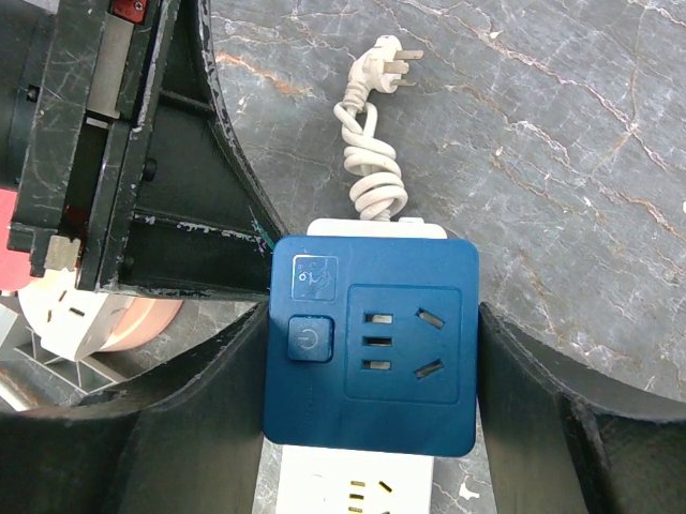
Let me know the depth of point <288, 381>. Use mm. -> 130mm
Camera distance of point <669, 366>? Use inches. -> 9.3in
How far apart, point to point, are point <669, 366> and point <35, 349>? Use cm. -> 37.1cm
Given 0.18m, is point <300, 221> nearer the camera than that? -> no
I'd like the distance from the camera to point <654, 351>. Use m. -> 0.238m
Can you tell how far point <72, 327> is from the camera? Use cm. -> 22.6cm
